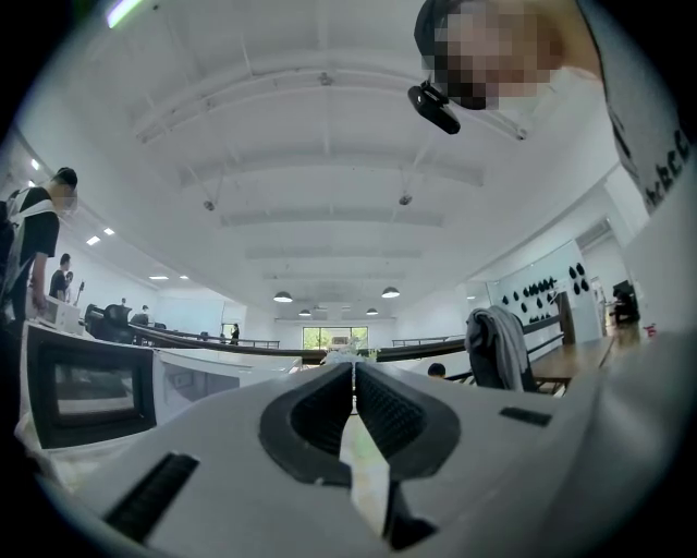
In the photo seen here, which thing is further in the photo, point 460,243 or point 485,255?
point 460,243

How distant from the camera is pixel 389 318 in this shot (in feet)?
22.522

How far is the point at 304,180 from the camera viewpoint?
2.556 m

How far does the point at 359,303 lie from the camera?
22.261 ft

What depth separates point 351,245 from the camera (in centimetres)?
430.7

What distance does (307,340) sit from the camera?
21.232ft

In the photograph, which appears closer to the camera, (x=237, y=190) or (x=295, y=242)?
(x=237, y=190)

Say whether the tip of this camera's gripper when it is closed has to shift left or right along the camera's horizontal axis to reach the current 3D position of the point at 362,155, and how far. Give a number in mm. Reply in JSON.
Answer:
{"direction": "right", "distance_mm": 193}

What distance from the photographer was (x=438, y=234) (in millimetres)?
3838

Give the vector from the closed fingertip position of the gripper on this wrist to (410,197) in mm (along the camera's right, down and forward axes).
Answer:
(863, -1212, 2001)

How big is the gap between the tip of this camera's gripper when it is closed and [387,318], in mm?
7142

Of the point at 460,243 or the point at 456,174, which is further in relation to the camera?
the point at 460,243

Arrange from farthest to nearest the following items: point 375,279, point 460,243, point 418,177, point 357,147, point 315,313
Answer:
1. point 315,313
2. point 375,279
3. point 460,243
4. point 418,177
5. point 357,147

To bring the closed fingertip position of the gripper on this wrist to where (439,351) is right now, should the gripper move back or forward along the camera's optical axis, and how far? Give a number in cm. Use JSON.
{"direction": "forward", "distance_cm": 70.5}

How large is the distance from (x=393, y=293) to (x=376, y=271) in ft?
4.272

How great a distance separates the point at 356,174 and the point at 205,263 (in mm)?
3982

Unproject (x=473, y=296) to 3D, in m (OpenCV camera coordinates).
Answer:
(3.391, 0.493, 3.823)

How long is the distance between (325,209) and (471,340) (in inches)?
131.51

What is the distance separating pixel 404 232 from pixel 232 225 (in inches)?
161.75

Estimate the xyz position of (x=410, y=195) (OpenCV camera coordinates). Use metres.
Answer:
(0.873, -1.192, 2.108)

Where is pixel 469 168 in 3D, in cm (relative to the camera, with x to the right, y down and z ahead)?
(208.8, -191.1, 211.6)

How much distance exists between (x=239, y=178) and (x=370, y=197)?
2.459 m

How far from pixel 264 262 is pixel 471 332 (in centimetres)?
505.4

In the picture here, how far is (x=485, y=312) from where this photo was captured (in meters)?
0.541

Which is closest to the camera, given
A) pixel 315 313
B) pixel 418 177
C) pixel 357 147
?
pixel 357 147

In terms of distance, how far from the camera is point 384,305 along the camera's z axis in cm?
677.9

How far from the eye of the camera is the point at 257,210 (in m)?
3.111
